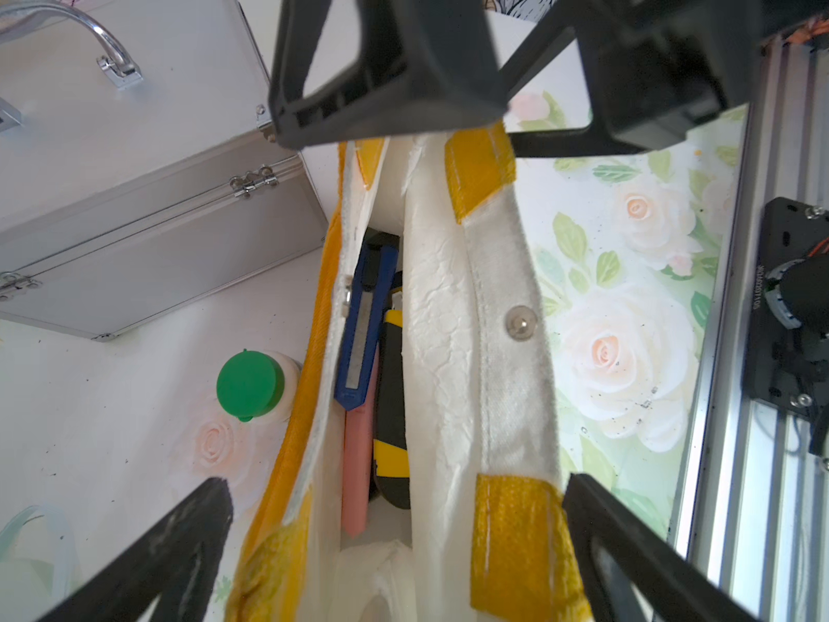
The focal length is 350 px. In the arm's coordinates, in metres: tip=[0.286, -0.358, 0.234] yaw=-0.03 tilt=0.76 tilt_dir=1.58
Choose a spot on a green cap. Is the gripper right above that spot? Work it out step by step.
Green cap: at (252, 385)
Where the gripper would land: (411, 438)
Error right in the picture ≈ -0.102 m
Error up in the picture ≈ 0.036 m
Picture right, in the arm's axes = (cos(yaw), sin(yaw)) = (cos(-0.03), sin(-0.03)) = (1.000, -0.030)
Picture up, in the arm's axes = (-sin(yaw), cos(yaw)) = (0.030, 1.000)
Move = error right × picture right + error up × picture up = -0.102 × (1.000, -0.030) + 0.036 × (0.030, 1.000) = (-0.101, 0.039) m
Goal = tip + move = (0.286, -0.358) + (-0.101, 0.039) = (0.185, -0.319) m
Distance to move = √((-0.101)² + 0.039²) = 0.108 m
Lined up (within 0.02 m)? 0.108 ≥ 0.02, so no
